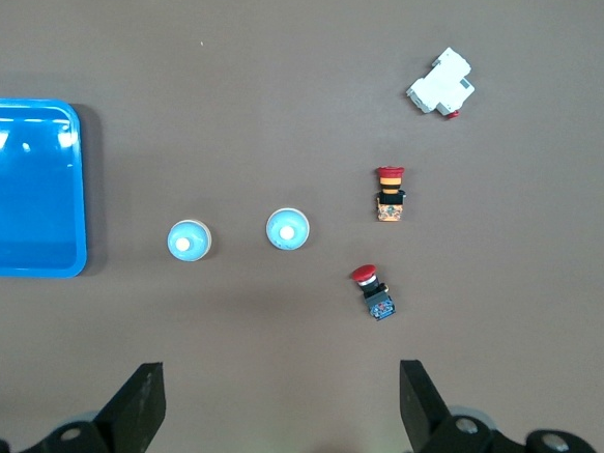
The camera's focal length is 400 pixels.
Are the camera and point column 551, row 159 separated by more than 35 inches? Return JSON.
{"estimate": false}
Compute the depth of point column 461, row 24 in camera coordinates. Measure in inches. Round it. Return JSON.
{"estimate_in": 22}
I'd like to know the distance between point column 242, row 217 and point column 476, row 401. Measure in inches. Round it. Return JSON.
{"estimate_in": 19}
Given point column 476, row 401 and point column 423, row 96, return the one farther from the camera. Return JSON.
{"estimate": "point column 476, row 401"}
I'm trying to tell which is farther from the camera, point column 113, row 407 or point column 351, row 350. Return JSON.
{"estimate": "point column 351, row 350"}
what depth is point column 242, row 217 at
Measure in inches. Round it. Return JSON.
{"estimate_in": 24}
